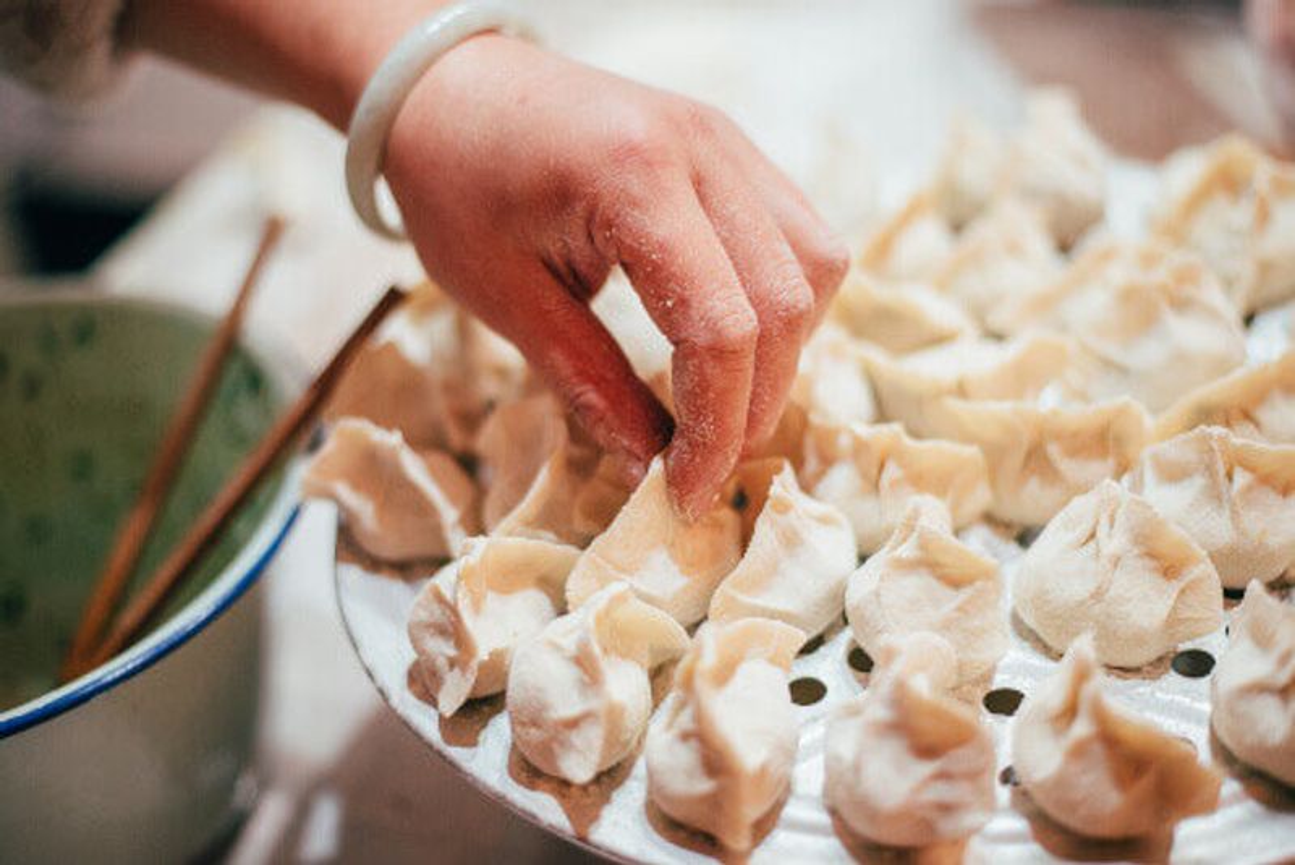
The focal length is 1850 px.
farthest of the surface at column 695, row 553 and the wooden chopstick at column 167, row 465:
the wooden chopstick at column 167, row 465
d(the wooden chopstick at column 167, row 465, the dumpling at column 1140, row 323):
29.7 centimetres
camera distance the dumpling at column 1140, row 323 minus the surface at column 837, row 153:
-11.7 centimetres
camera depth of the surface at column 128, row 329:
61.4 centimetres
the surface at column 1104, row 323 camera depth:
54.1 centimetres
